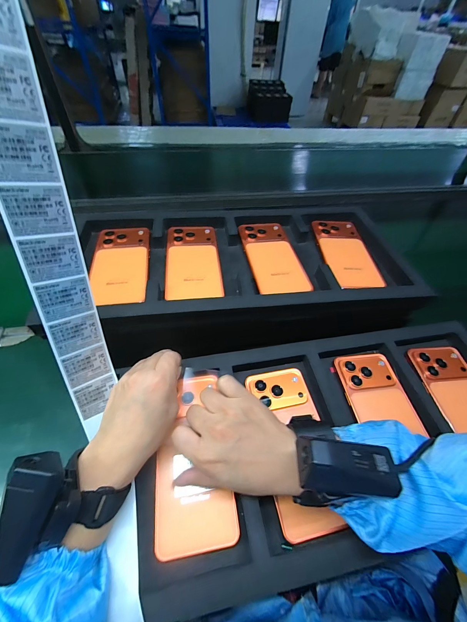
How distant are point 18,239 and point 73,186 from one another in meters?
1.13

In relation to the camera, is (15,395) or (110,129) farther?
(110,129)

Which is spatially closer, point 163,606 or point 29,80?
point 29,80

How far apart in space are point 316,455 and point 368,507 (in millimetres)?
83

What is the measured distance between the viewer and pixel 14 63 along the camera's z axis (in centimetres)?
15.8

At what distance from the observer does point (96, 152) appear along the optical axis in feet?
3.49

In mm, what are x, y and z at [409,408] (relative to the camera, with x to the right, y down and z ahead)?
(217, 120, 313)

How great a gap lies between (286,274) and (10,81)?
30.7 cm

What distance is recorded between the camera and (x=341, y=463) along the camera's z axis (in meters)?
0.17

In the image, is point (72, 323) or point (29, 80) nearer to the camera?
point (29, 80)

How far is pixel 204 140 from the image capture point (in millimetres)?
1637

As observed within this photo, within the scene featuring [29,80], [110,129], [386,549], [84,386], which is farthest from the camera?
[110,129]

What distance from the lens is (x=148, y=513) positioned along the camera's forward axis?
0.23m

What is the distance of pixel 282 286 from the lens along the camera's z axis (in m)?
0.34

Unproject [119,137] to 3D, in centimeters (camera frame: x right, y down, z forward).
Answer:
(-53.4, -81.1, 119.2)

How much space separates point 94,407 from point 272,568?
21.9 cm

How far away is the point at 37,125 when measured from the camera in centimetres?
17.6

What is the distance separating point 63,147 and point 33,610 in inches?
50.87

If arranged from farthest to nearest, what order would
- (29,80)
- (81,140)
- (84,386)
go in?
(81,140) → (84,386) → (29,80)

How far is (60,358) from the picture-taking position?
24.1 centimetres

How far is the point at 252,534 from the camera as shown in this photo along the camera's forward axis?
0.23 metres

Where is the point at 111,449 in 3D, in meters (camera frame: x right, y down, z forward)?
(-0.104, 0.119, 0.218)
